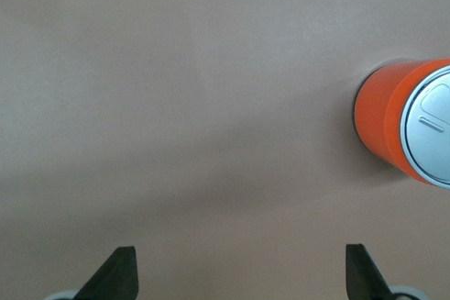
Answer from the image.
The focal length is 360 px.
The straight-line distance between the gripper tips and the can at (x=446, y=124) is 377 mm.
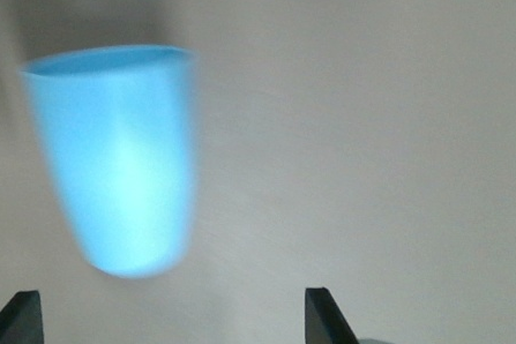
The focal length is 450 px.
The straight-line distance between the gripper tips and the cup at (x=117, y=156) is 69 mm.
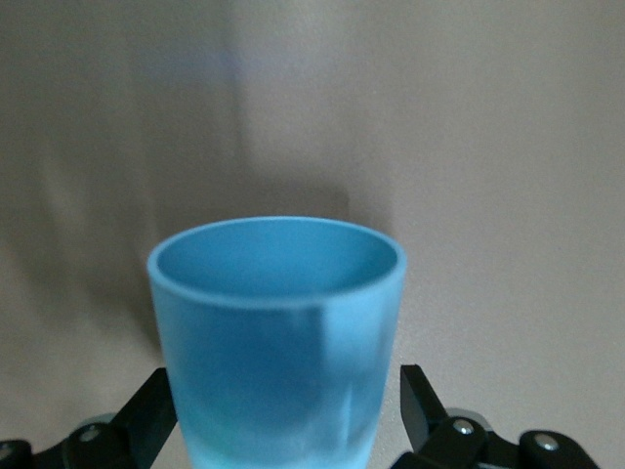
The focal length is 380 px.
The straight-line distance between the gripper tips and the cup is 70 mm.
